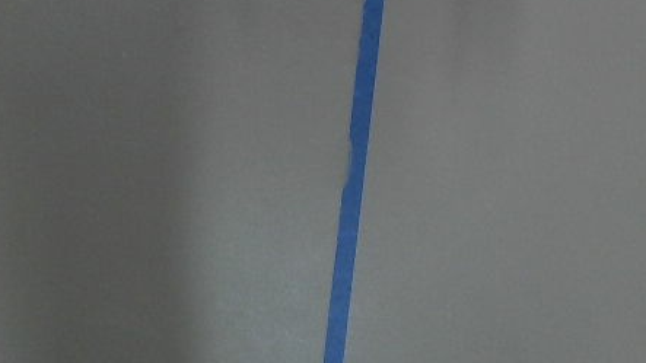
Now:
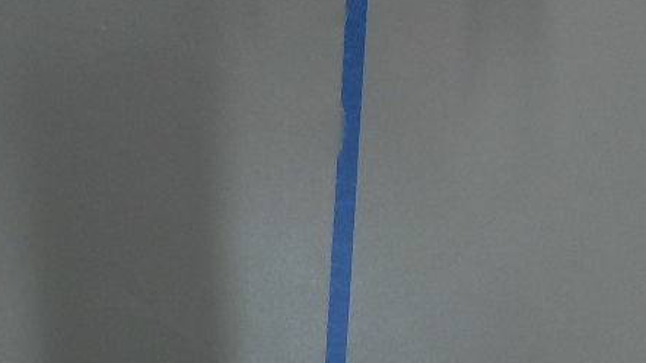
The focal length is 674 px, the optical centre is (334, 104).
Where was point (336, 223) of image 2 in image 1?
[337, 251]
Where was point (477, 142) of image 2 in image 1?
[474, 180]
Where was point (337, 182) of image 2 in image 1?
[341, 213]
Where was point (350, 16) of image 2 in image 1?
[362, 56]
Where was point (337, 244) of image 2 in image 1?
[338, 271]
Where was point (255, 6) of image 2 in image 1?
[273, 42]
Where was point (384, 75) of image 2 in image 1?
[390, 113]
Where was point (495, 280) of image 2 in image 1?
[484, 311]
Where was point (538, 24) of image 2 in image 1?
[536, 72]
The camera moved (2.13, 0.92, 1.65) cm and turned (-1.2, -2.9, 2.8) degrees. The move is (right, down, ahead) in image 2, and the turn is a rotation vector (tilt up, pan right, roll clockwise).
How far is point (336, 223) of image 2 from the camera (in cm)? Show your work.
Match in image 1: (337, 251)
Lens distortion: small
With the camera's turn undone = (337, 251) rotated by (1.2, 2.9, -2.8) degrees = (378, 235)
Disparity in x = 378 - 336 = 42 px
Pixels from centre = 378 - 334 = 44 px
Depth = (focal length * move right - pixels from centre * move ahead) / disparity = (674 * 2.13 - 44 * 1.65) / 42 = (1435.62 - 72.6) / 42 = 1363.02 / 42 = 32.5 cm
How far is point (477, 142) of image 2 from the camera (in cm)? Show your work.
Match in image 1: (474, 180)
Lens distortion: small
With the camera's turn undone = (474, 180) rotated by (1.2, 2.9, -2.8) degrees = (513, 159)
Disparity in x = 513 - 477 = 36 px
Pixels from centre = 513 - 334 = 179 px
Depth = (focal length * move right - pixels from centre * move ahead) / disparity = (674 * 2.13 - 179 * 1.65) / 36 = (1435.62 - 295.35) / 36 = 1140.27 / 36 = 31.7 cm
